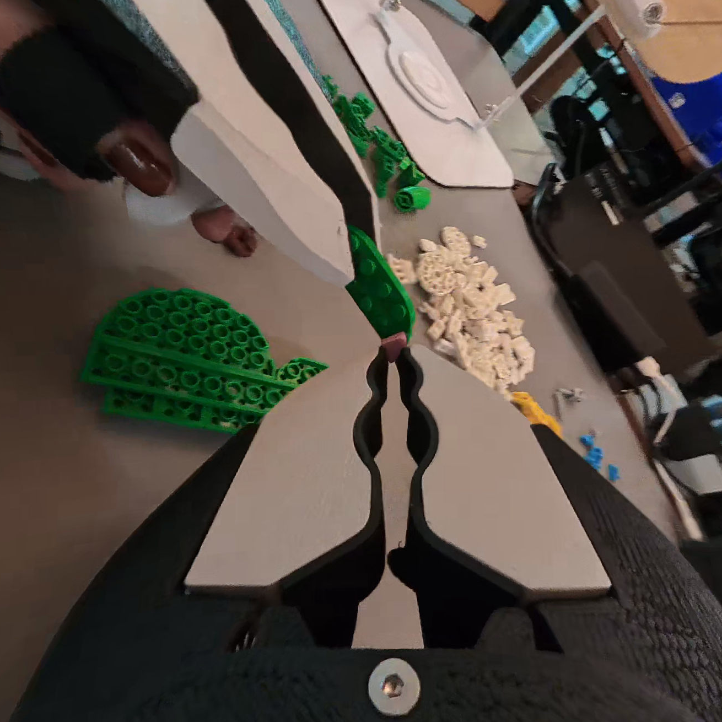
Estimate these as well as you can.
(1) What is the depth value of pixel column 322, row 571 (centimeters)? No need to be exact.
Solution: Depth: 7 cm.
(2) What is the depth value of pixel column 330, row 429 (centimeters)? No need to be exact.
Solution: Depth: 9 cm.
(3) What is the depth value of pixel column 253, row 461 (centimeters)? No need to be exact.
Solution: Depth: 9 cm.
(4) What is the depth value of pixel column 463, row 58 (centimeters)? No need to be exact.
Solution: Depth: 54 cm.
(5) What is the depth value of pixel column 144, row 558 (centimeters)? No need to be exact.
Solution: Depth: 7 cm.
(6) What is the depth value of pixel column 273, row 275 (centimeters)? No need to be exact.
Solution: Depth: 23 cm.
